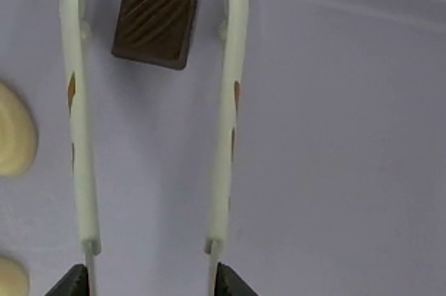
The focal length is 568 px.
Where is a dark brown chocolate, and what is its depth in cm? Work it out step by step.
Location: (157, 25)
Edges: (117, 17), (191, 32)
Span in pixels = √((191 - 117)² + (32 - 17)²) = 76 px
Physical span ≈ 2.6 cm
Distance from the camera = focal length · physical span / span in pixels = 568 · 2.6 / 76 = 19.4 cm
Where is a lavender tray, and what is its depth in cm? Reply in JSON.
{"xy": [393, 172], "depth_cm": 21.2}
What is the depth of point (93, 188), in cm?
21.5
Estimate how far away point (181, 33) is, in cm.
19.3
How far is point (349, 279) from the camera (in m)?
0.220
